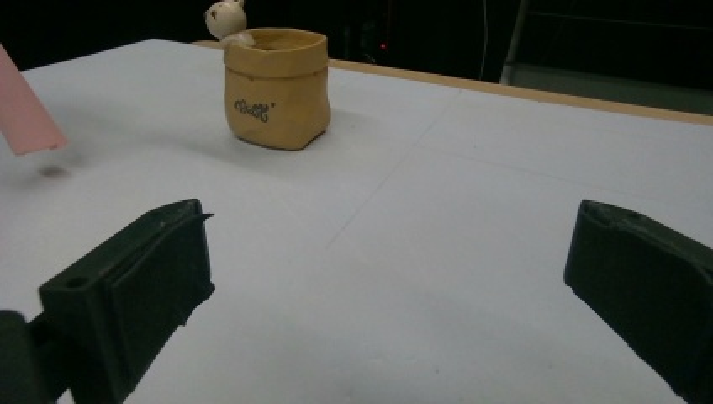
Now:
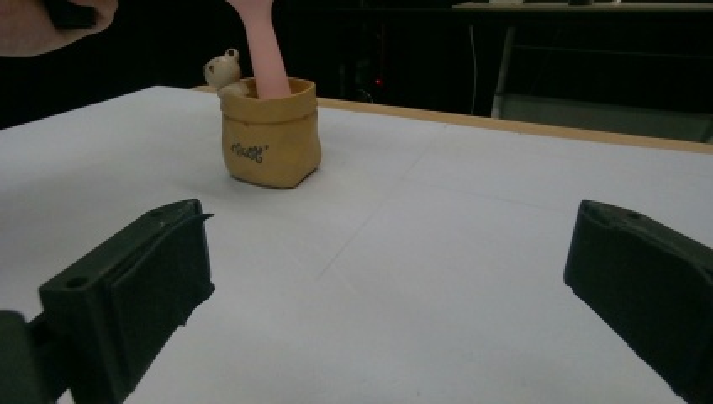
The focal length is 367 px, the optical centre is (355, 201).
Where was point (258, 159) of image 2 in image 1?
[263, 117]
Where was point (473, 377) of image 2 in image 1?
[493, 354]
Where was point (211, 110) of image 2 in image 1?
[212, 66]
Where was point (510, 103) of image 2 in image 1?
[520, 73]
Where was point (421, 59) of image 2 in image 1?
[430, 23]
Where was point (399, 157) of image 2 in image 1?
[411, 122]
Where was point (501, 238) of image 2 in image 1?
[521, 210]
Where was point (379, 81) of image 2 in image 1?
[384, 46]
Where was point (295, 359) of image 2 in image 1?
[304, 329]
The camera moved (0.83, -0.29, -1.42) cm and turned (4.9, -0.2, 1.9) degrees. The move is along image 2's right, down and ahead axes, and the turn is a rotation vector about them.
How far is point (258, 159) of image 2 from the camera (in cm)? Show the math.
Same point in image 1: (263, 117)
Lens distortion: small
With the camera's turn undone = (263, 117) rotated by (-4.9, 0.2, -1.9) degrees = (264, 153)
Parallax in x = 264 - 258 = 6 px, too small to triangulate
Estimated depth ≈ 29.0 cm
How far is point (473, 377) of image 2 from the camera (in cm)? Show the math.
Same point in image 1: (493, 354)
Lens distortion: small
With the camera's turn undone = (493, 354) rotated by (-4.9, 0.2, -1.9) degrees = (506, 388)
Parallax in x = 506 - 473 = 33 px
Pixels from centre = 506 - 355 = 151 px
Depth = (focal length × move right - pixels from centre × move ahead) / parallax = (367 × 0.83 - 151 × (-1.42)) / 33 = (304.61 - (-214.42)) / 33 = 519.03 / 33 = 15.7 cm
